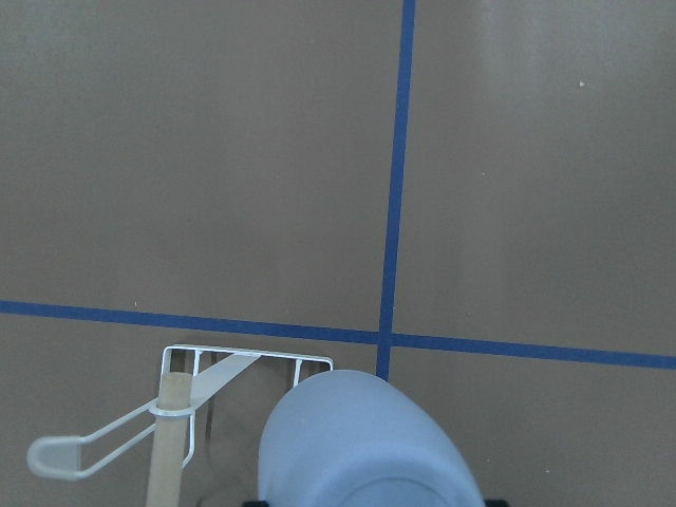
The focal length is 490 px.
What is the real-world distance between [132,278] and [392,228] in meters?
0.213

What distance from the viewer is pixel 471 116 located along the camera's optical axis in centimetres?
39.0

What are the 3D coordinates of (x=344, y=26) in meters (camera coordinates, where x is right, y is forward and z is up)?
(0.005, 0.398, 0.186)

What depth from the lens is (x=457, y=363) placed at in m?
0.381

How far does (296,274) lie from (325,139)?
4.35 inches

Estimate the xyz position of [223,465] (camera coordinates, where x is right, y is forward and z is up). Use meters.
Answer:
(-0.090, 0.384, -0.164)

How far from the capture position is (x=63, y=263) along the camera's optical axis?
1.314 feet

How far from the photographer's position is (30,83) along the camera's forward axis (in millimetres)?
409

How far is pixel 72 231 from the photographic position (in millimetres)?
401

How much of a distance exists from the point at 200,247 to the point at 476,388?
245 mm

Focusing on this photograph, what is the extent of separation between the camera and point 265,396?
0.386 m

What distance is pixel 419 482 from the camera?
15.5 cm

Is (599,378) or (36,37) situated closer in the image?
(599,378)

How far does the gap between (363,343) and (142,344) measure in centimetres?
17.8

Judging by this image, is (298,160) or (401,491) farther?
(298,160)

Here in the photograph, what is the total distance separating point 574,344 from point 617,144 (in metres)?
0.161

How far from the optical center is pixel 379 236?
0.389 metres

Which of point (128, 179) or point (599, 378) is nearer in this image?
point (599, 378)

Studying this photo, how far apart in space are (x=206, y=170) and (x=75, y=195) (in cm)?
11.1

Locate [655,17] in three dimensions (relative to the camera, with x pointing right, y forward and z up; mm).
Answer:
(253, 387, 190)

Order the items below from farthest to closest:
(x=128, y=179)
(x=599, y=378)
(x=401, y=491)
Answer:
(x=128, y=179), (x=599, y=378), (x=401, y=491)

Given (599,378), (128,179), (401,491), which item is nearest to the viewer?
(401,491)

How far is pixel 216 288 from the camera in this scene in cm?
39.3
